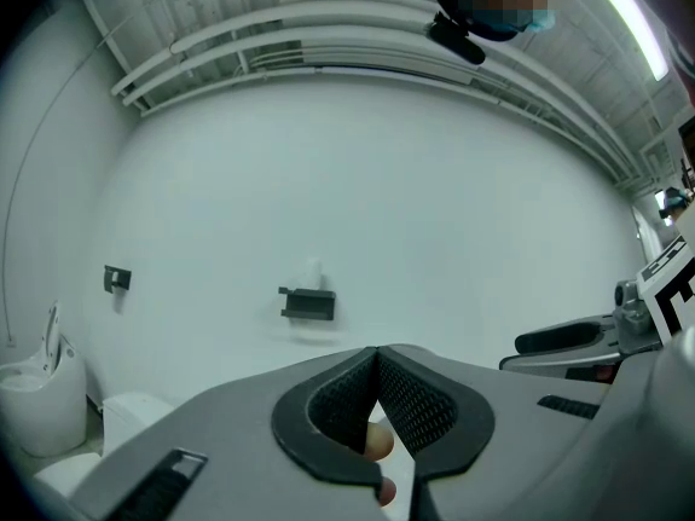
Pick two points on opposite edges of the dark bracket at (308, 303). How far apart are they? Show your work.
True span ≈ 16.7 cm
Endpoints: (285, 302), (334, 306)
Span in pixels = √((334 - 285)² + (306 - 302)²) = 49 px
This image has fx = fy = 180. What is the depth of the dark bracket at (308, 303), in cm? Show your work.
Distance from the camera = focal length × true span / span in pixels = 180 × 16.7 / 49 = 61.3 cm
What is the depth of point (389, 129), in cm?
84.5
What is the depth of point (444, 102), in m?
0.990
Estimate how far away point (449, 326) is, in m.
0.617
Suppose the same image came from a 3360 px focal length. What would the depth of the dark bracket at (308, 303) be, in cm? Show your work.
Distance from the camera = focal length × true span / span in pixels = 3360 × 16.7 / 49 = 1145.1 cm
